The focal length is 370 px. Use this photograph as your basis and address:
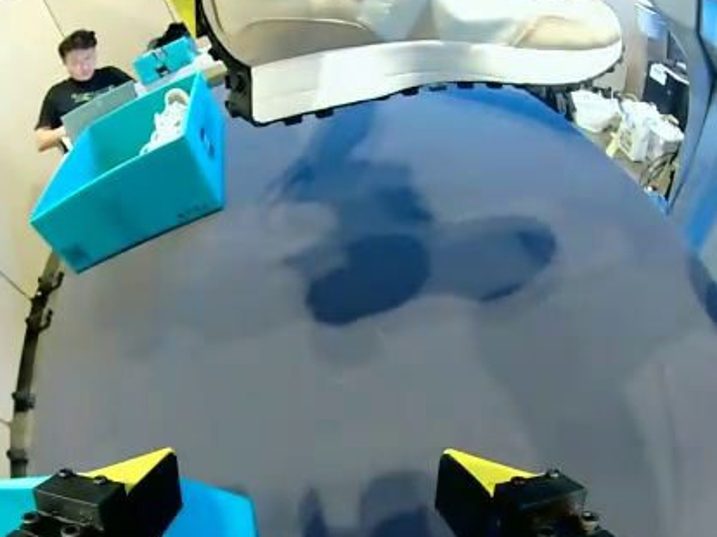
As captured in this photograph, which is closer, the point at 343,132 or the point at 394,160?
the point at 394,160

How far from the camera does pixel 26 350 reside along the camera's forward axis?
138.8 cm

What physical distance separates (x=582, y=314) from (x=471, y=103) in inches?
18.95

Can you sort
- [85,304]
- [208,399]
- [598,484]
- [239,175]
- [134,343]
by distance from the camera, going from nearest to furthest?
[598,484]
[208,399]
[134,343]
[85,304]
[239,175]

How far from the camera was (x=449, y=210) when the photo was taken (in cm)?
45.6

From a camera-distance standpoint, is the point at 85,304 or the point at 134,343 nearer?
the point at 134,343

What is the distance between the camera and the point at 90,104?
113.2 cm

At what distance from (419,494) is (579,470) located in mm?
146

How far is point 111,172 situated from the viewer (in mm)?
410

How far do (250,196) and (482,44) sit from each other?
439 mm

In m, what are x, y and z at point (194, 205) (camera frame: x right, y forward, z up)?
(-0.240, 0.504, 0.100)

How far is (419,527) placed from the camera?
235 millimetres

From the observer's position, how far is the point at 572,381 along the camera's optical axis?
294mm

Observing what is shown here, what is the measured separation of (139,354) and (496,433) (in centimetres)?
40.1

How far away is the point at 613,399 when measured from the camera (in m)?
0.27

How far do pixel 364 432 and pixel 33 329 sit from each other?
7.297 feet

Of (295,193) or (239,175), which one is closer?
(295,193)

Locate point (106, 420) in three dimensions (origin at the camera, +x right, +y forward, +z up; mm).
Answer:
(-289, 322, -169)

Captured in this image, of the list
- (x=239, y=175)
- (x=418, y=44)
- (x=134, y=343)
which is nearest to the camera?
(x=418, y=44)

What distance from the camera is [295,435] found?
0.978ft

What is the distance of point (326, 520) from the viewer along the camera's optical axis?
0.25 m

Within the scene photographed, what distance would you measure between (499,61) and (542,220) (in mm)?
307

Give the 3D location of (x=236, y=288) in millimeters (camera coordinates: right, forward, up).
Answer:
(-145, 419, -22)
